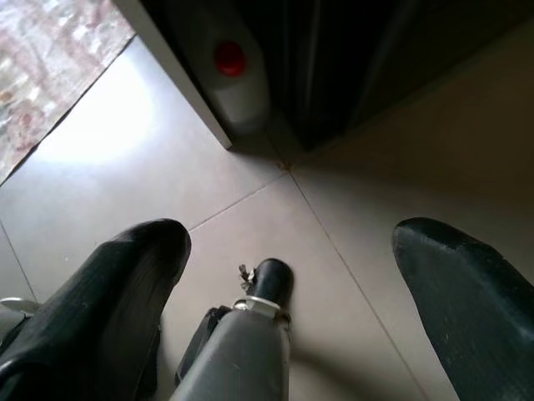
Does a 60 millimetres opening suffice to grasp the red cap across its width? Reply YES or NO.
YES
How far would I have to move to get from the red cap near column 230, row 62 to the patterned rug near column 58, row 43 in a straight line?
About 557 millimetres apart.
